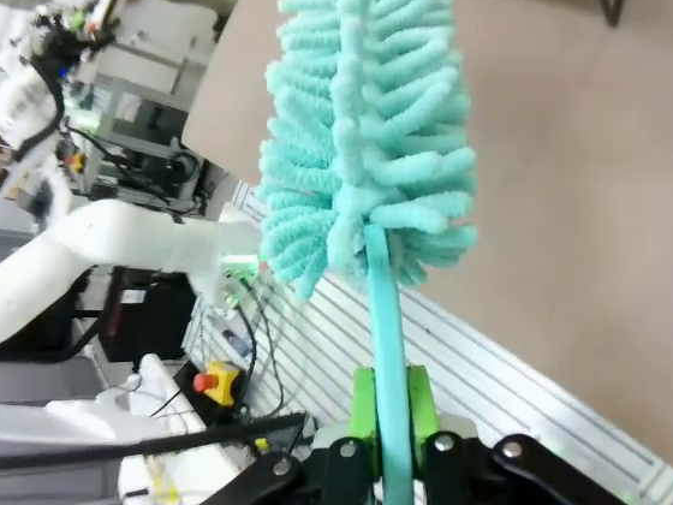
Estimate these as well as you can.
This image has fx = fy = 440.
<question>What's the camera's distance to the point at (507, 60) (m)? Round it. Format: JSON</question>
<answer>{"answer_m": 0.45}</answer>
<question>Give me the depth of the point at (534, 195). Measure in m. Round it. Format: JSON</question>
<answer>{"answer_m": 0.42}</answer>
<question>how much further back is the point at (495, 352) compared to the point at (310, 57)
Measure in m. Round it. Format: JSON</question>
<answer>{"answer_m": 0.39}</answer>
